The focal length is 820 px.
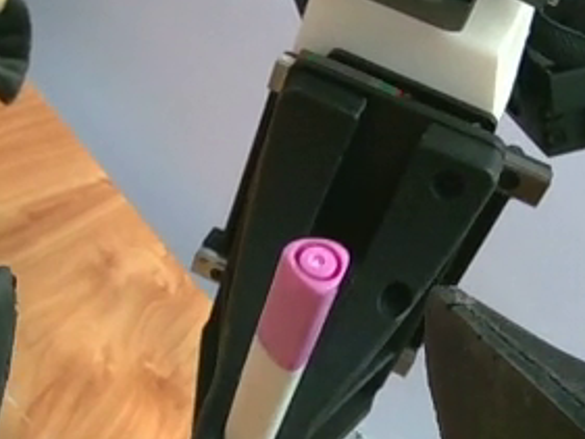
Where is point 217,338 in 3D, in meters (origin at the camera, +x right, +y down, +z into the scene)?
(-0.024, 0.037, 0.256)

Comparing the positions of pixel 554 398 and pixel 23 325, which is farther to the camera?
pixel 23 325

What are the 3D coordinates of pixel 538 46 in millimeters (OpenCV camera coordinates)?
(84, -60, 288)

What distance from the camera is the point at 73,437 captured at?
1.420 ft

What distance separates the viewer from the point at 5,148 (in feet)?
1.87

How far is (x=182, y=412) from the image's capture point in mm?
544

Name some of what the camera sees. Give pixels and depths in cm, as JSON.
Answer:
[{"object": "pink cap", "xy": [296, 306], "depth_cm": 15.5}]

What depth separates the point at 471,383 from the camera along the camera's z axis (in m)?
0.12

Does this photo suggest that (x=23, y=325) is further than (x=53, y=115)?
No

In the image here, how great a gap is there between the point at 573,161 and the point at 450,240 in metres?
0.54

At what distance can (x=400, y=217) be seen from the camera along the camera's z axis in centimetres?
21.0

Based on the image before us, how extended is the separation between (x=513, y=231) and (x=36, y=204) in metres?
0.41

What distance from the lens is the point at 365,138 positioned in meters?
0.22

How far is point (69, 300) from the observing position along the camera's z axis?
1.691ft

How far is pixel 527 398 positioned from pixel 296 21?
62.7 centimetres

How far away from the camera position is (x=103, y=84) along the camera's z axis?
0.72 m

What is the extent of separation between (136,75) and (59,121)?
3.37 inches

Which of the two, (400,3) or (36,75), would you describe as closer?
(400,3)
